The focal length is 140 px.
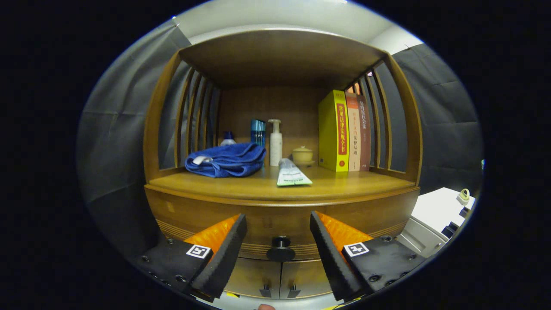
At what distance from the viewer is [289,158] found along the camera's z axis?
1.831ft

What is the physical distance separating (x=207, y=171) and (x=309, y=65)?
18.42 inches

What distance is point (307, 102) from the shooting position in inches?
21.06

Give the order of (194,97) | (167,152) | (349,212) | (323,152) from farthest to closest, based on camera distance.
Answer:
(167,152)
(323,152)
(194,97)
(349,212)

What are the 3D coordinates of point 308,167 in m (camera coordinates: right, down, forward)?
(0.107, 0.026, 0.482)

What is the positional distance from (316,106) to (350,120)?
221 millimetres

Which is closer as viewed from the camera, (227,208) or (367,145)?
(227,208)

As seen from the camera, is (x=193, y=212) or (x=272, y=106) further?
(x=272, y=106)

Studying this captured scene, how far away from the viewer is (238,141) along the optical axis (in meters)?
0.558

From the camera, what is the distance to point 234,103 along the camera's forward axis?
1.761 feet

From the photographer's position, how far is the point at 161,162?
625 millimetres

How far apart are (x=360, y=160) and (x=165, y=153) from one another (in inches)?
38.89

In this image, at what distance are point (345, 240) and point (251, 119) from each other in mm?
499

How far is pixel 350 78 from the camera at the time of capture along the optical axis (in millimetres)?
396

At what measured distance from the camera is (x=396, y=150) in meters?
0.830

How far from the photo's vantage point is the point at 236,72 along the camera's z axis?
0.380m

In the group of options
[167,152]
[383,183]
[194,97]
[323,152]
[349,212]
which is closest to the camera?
[349,212]

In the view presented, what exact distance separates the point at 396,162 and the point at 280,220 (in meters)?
1.176

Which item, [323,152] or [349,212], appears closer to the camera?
[349,212]

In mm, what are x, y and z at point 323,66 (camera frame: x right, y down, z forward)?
(150, -356, 345)

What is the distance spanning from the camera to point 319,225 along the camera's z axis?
115 mm

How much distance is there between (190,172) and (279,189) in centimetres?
25.3

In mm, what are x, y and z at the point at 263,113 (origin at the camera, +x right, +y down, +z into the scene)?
(-59, -218, 543)
